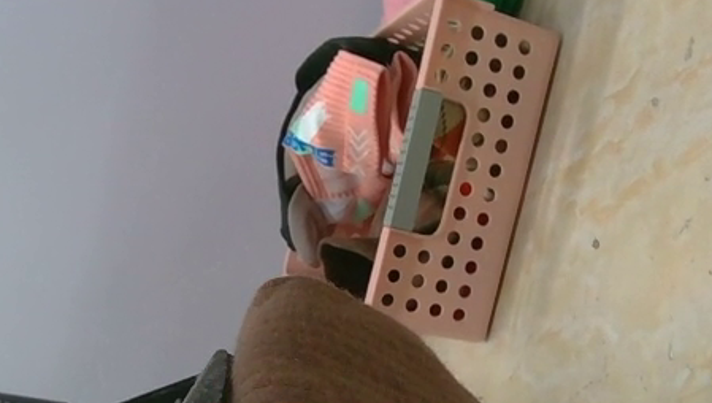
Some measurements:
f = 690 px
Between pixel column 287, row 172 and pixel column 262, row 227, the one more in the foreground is pixel column 287, row 172.
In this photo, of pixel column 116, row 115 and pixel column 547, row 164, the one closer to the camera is pixel column 547, row 164.
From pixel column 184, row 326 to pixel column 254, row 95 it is 28.8 cm.
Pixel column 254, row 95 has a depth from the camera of 83.3 cm.
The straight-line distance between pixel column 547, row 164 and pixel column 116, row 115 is 54.5 cm.
